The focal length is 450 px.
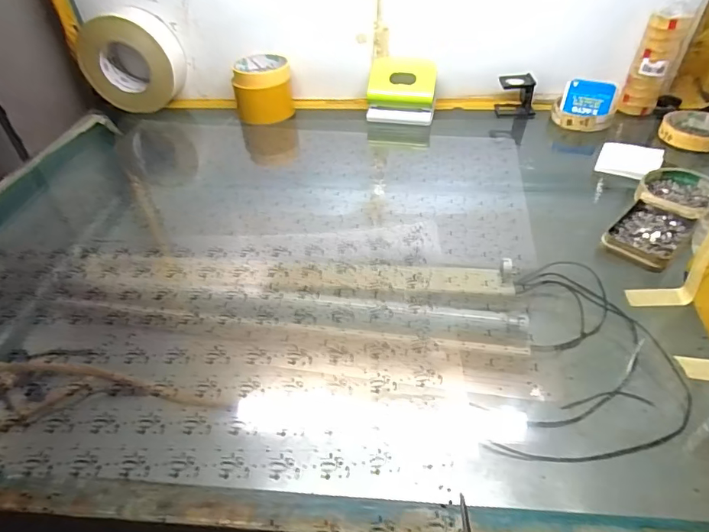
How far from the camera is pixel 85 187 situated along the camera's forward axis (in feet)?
2.382

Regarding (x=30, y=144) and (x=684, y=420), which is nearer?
(x=684, y=420)

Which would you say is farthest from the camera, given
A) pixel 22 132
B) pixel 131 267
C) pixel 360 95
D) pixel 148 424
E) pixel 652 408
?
pixel 22 132

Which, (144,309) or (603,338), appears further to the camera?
(603,338)

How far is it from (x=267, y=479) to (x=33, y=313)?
27.5 centimetres

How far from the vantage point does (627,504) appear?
1.438ft

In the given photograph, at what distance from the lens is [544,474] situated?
45.0 cm

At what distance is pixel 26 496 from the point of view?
0.291 m

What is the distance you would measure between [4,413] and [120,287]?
0.136m

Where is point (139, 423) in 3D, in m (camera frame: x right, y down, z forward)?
(-0.155, 0.113, 0.323)

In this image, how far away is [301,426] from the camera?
31.9 centimetres

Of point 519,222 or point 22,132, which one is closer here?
point 519,222

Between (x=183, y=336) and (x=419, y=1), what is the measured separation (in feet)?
1.888

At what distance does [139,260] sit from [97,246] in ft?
0.210

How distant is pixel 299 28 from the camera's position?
689mm

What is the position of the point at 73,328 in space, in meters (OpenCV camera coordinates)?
(-0.243, 0.054, 0.388)

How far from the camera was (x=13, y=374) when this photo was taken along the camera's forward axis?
0.355 metres

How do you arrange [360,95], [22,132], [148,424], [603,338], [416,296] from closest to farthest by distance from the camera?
[148,424]
[416,296]
[603,338]
[360,95]
[22,132]

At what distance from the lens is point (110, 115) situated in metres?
0.740

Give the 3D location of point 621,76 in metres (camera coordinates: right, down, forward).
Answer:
(0.394, -0.280, 0.663)

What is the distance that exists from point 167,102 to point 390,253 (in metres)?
0.504

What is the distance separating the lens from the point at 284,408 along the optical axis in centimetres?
33.0

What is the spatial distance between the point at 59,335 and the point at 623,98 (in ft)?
2.569
